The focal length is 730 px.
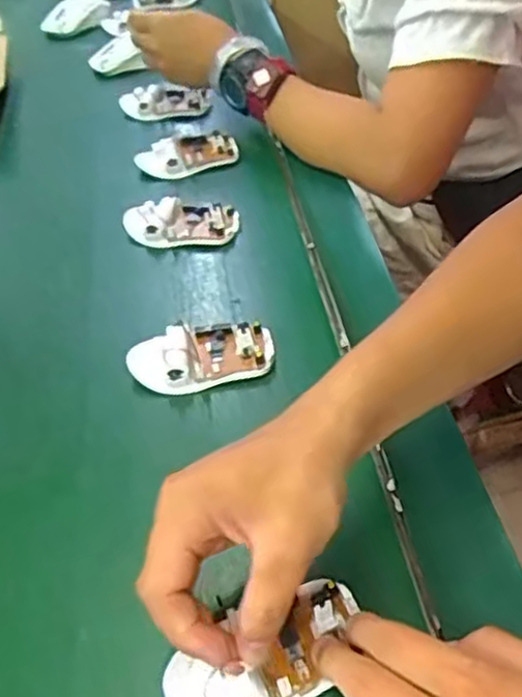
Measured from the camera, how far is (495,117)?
31.77 inches

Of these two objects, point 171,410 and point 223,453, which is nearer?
point 223,453

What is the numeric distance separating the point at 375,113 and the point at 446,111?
0.062m

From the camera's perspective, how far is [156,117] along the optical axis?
847mm

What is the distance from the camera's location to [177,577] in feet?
1.004

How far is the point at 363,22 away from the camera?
0.761 m

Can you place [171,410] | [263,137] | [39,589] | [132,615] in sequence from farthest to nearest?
[263,137] > [171,410] > [39,589] > [132,615]

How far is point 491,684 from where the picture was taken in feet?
0.914

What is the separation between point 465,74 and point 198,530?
479 mm

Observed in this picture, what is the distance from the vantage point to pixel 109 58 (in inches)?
36.45

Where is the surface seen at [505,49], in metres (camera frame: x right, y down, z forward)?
(0.213, -0.260, 0.620)

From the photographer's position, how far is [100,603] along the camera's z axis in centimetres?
42.3

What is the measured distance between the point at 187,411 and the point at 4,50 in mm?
718

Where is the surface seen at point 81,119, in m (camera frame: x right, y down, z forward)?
(-0.197, -0.256, 0.857)

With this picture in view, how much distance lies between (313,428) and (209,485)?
0.171ft

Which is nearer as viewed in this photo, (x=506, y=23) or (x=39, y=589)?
(x=39, y=589)

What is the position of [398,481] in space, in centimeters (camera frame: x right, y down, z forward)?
(8.2, 7.9, 42.9)

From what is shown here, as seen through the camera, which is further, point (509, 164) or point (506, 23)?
point (509, 164)

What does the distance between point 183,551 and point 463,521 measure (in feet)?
0.563

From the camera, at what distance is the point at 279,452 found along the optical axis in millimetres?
323

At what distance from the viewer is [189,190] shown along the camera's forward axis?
69.3 cm

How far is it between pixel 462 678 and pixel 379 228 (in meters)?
0.737

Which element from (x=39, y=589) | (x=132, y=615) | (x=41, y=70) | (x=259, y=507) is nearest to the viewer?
(x=259, y=507)
